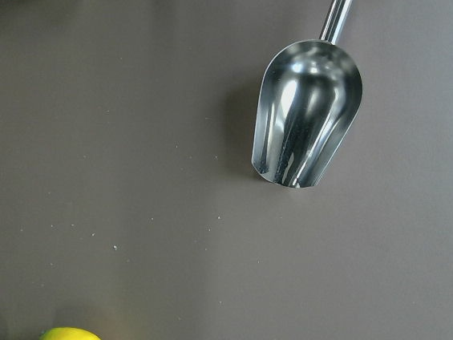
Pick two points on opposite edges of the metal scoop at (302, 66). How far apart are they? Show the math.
Physical size ≈ 8.5 cm
Edge pixels: (271, 61), (360, 76)
Size in pixels = √((360 - 271)² + (76 - 61)²) = 90 px
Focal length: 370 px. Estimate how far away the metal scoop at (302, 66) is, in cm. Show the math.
Depth = focal length · physical size / size in pixels = 370 · 8.5 / 90 = 34.9 cm
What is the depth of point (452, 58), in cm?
39.1
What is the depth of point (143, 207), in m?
0.39
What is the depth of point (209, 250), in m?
0.39
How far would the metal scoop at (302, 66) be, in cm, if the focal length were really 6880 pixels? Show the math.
Depth = focal length · physical size / size in pixels = 6880 · 8.5 / 90 = 649.8 cm
